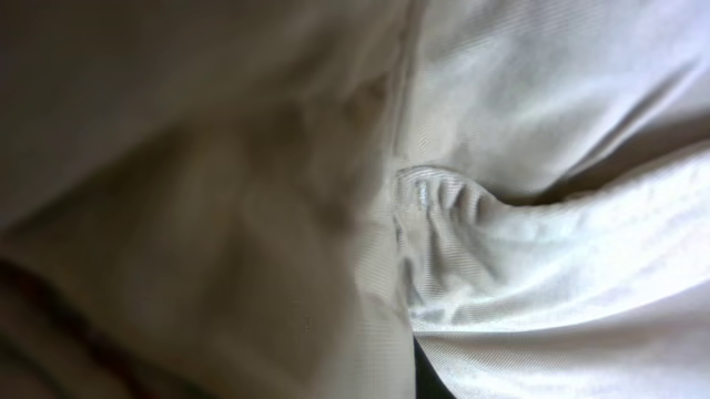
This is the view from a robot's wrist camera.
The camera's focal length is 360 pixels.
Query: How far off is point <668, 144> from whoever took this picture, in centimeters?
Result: Approximately 14.0 cm.
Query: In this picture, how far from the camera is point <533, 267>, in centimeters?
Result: Approximately 14.9 cm.
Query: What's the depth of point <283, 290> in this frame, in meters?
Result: Approximately 0.100 m.
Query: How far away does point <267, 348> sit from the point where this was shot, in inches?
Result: Approximately 3.8 in.
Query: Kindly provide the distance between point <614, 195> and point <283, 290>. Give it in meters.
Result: Approximately 0.131 m.
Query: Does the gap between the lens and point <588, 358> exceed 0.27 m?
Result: No.
